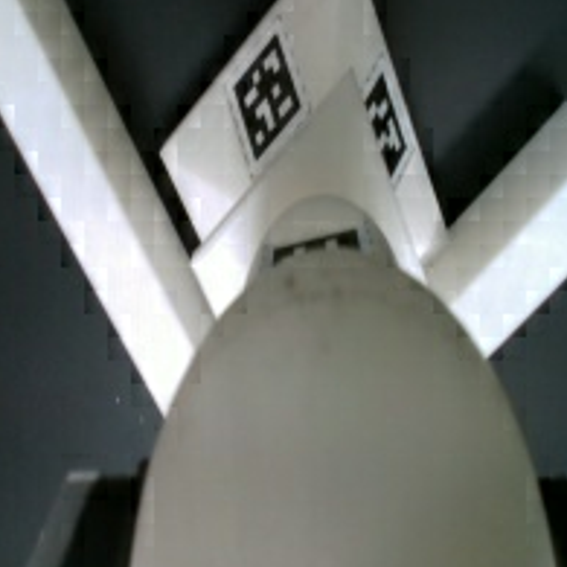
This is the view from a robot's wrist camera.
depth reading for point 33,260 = 20 cm
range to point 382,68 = 17 cm
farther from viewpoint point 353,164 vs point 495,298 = point 495,298
